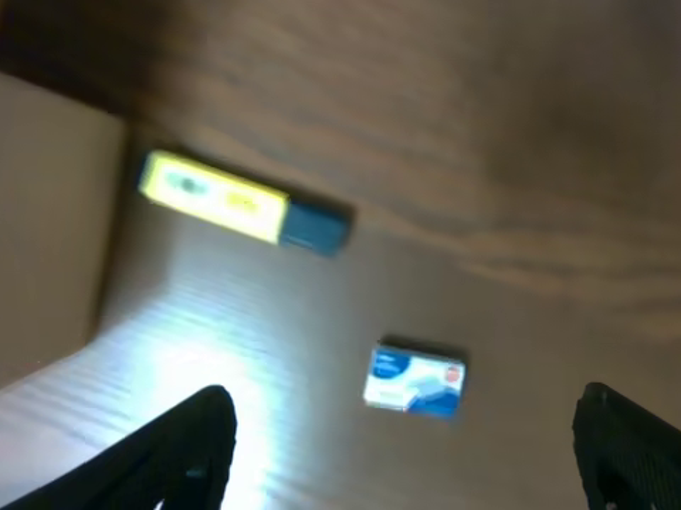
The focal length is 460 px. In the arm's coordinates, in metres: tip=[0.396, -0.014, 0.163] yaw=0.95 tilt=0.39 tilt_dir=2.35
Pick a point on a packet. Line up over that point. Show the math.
Packet: at (413, 381)
Where the gripper would land: (380, 299)
Error right in the picture ≈ 0.018 m
Error up in the picture ≈ -0.044 m
Picture right, in the arm's axes = (cos(yaw), sin(yaw)) = (cos(0.95), sin(0.95)) = (0.582, 0.813)
Picture up, in the arm's axes = (-sin(yaw), cos(yaw)) = (-0.813, 0.582)
Move = error right × picture right + error up × picture up = 0.018 × (0.582, 0.813) + (-0.044) × (-0.813, 0.582) = (0.046, -0.011) m
New position = tip + move = (0.396, -0.014) + (0.046, -0.011) = (0.442, -0.025) m
Length of the move = √(0.046² + (-0.011)²) = 0.047 m
Already lined up (within 0.02 m)? 0.047 ≥ 0.02, so no
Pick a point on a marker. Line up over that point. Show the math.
Marker: at (240, 201)
Where the gripper would land: (380, 299)
Error right in the picture ≈ -0.075 m
Error up in the picture ≈ 0.055 m
Picture right, in the arm's axes = (cos(yaw), sin(yaw)) = (cos(0.95), sin(0.95)) = (0.582, 0.813)
Picture up, in the arm's axes = (-sin(yaw), cos(yaw)) = (-0.813, 0.582)
Move = error right × picture right + error up × picture up = -0.075 × (0.582, 0.813) + 0.055 × (-0.813, 0.582) = (-0.088, -0.029) m
New position = tip + move = (0.396, -0.014) + (-0.088, -0.029) = (0.308, -0.043) m
Length of the move = √((-0.088)² + (-0.029)²) = 0.093 m
Already lined up (within 0.02 m)? 0.093 ≥ 0.02, so no
